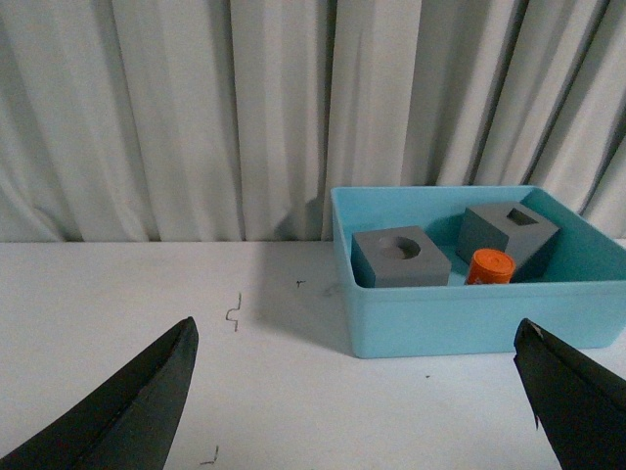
the spot at x=403, y=38 depth (from camera): 45.8 centimeters
distance from camera to the spot at x=433, y=66: 50.3 centimeters
the spot at x=440, y=189 distance from lens: 57.1 centimeters
the spot at x=533, y=182 range from camera: 59.8 centimeters
the spot at x=378, y=117 depth (from camera): 51.1 centimeters
line length the spot at x=533, y=182 to the spot at x=249, y=185: 43.3 centimeters
distance from camera to the spot at x=249, y=185: 57.1 centimeters
the spot at x=311, y=141 depth value: 53.7 centimeters
